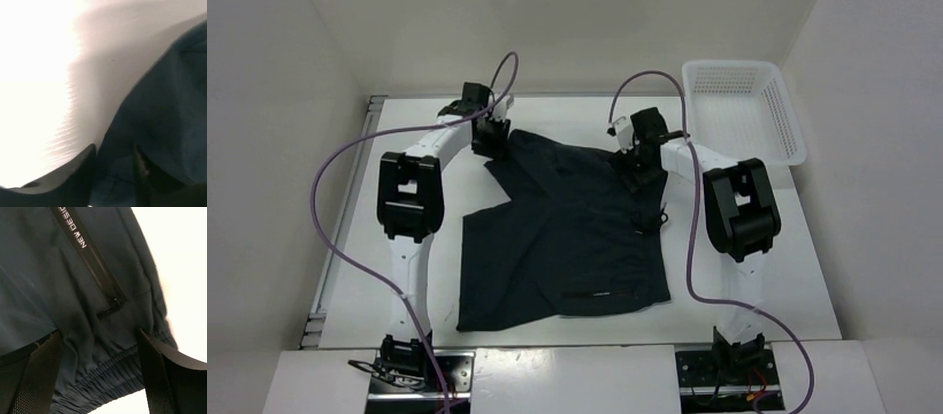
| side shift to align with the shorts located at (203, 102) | 63 mm right. |
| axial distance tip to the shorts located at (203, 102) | 18 mm. |
